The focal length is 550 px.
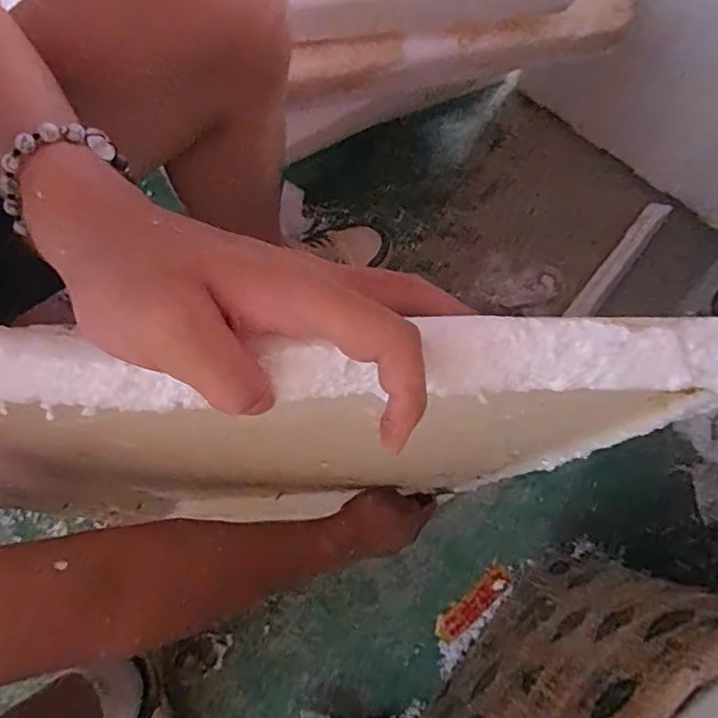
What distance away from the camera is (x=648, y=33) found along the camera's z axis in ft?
2.35

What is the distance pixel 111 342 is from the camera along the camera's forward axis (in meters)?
0.19

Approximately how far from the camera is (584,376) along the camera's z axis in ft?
0.81

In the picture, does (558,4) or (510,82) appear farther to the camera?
(510,82)

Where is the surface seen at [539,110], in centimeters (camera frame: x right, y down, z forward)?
(30.4, -42.1, 92.0)

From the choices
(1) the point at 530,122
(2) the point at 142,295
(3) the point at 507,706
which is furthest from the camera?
(1) the point at 530,122

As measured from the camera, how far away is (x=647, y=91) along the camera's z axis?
30.99 inches

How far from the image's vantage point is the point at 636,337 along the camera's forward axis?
0.23 meters

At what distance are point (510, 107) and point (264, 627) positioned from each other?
88.2cm

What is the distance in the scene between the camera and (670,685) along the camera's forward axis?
38.0 centimetres

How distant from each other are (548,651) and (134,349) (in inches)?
19.70

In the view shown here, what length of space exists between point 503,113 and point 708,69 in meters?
0.31

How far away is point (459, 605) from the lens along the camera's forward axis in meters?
0.74

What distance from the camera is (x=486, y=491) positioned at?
2.623 ft

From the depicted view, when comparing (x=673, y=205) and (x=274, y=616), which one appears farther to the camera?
(x=673, y=205)

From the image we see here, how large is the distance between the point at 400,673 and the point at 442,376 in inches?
24.49

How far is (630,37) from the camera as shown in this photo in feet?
2.42

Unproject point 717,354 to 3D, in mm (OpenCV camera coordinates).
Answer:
(151, -3, 243)

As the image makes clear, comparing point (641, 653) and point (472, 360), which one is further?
point (641, 653)

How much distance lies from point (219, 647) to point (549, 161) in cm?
88.0

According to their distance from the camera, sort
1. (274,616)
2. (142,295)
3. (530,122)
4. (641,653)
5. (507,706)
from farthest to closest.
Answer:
(530,122) > (274,616) > (507,706) > (641,653) > (142,295)

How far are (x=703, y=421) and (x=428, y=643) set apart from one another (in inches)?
19.13

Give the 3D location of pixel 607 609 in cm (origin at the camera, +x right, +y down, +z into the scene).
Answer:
(22.5, 22.6, 53.6)
